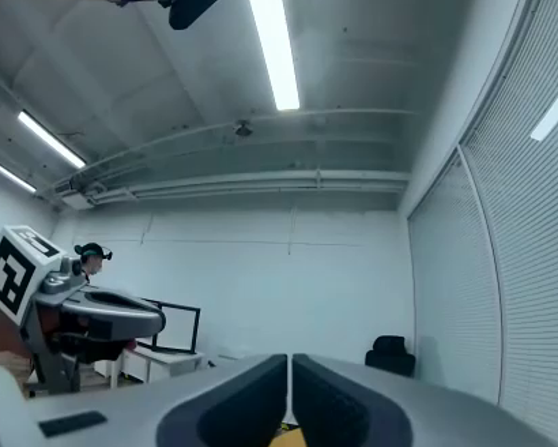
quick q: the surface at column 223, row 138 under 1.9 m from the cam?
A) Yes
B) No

B) No

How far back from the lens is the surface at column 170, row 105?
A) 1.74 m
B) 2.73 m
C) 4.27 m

B) 2.73 m

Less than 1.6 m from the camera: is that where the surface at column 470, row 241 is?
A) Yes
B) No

A) Yes

